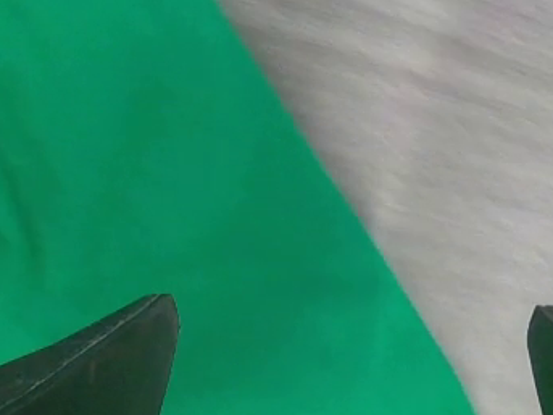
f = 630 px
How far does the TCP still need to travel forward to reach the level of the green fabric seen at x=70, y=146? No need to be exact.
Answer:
Close to 6 centimetres.
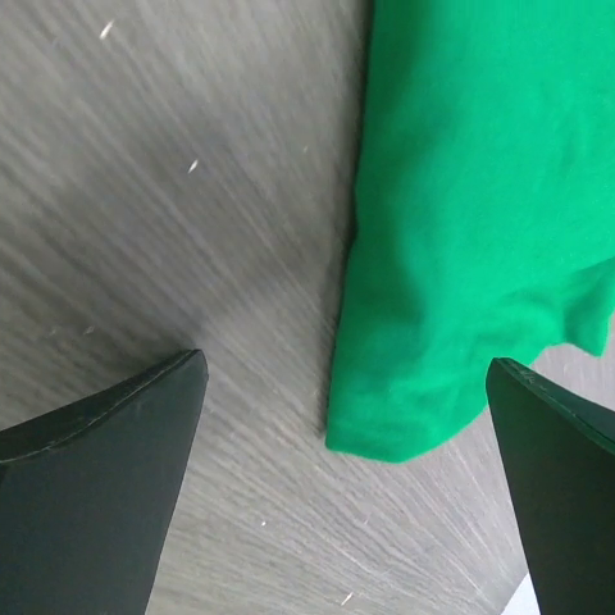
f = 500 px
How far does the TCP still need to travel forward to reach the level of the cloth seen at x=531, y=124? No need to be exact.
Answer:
Close to 7 centimetres.
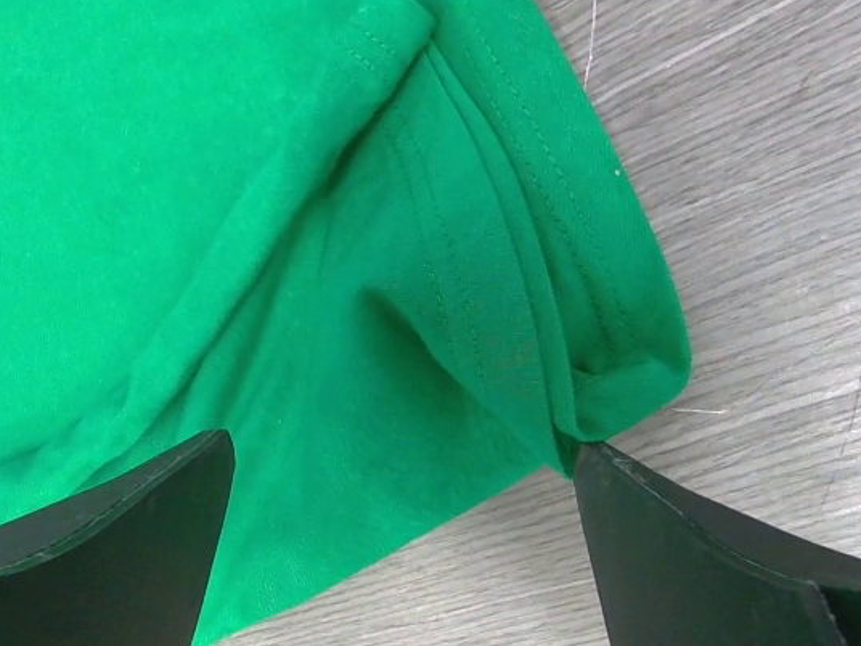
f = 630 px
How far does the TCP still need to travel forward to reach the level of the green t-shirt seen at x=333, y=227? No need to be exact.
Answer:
Close to 7 centimetres.
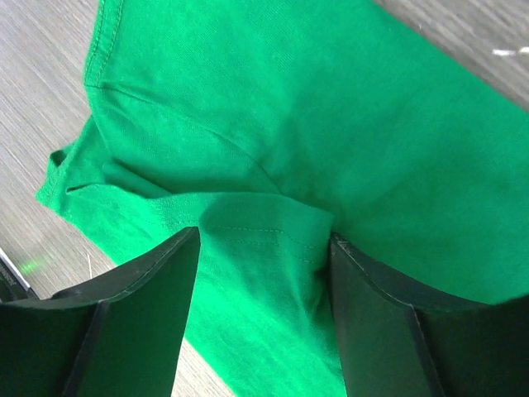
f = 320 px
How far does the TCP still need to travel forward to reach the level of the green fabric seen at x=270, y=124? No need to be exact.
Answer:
Close to 4 centimetres.
